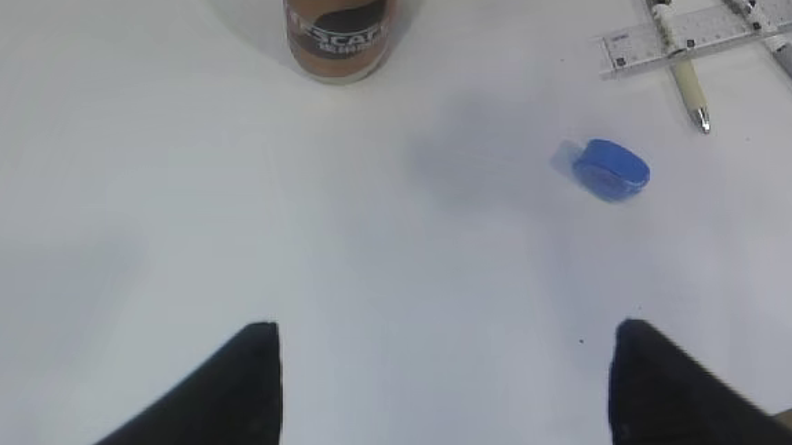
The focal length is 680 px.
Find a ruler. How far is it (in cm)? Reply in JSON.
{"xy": [711, 30], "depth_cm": 44.1}
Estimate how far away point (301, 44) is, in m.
0.361
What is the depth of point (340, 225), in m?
0.380
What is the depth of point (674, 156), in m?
0.422
